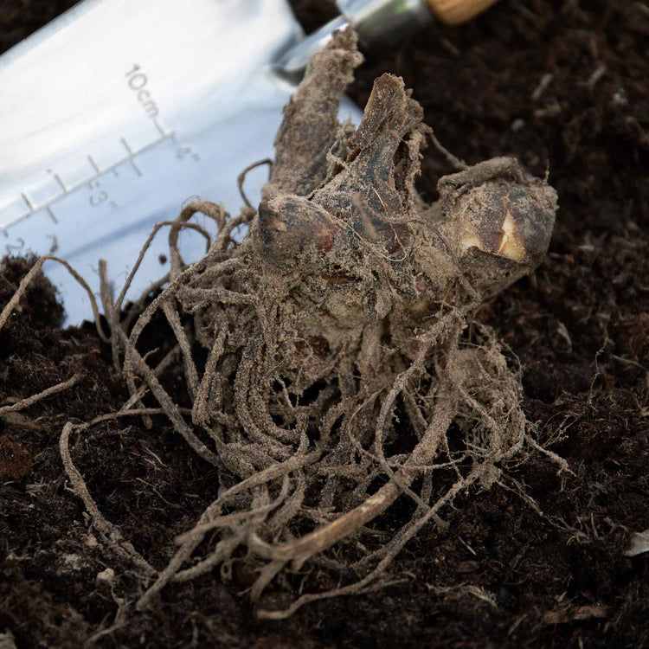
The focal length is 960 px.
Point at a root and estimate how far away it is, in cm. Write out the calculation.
Location: (333, 346)
Edge pixels: (251, 597), (420, 108)
Size in pixels = sqrt((420 - 251)**2 + (597 - 108)**2) = 517 px
True size ~ 12.3 cm
Distance = focal length * true size / size in pixels = 960 * 12.3 / 517 = 22.8 cm
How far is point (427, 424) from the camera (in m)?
0.230
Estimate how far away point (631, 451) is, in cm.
22.6
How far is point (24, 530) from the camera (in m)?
0.212
